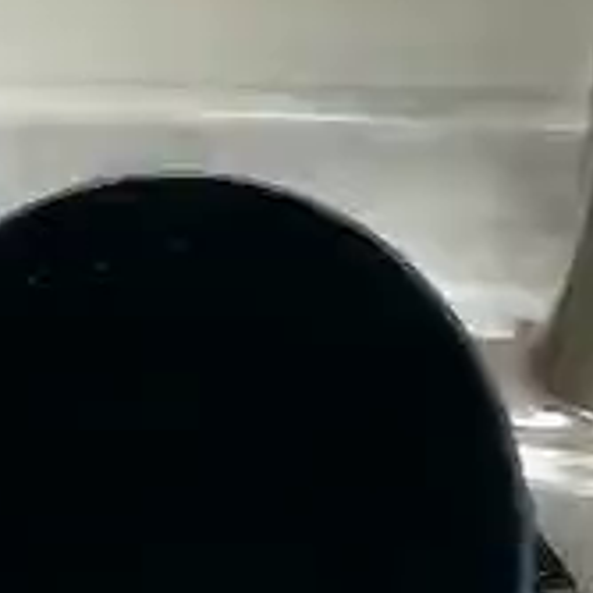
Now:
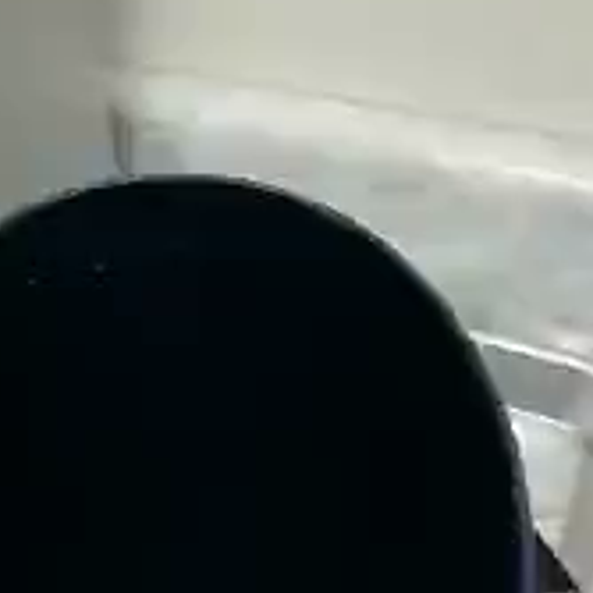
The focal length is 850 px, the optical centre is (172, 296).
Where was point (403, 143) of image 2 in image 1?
out of view
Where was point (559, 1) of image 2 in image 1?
out of view
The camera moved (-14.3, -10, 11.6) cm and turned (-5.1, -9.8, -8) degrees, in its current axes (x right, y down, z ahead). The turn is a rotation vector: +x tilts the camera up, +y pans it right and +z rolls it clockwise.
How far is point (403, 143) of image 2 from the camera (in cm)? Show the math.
In image 1: out of view, so can't triangulate
Estimated depth ≈ 37.2 cm
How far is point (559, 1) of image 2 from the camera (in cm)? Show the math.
In image 1: out of view, so can't triangulate
Estimated depth ≈ 32.4 cm
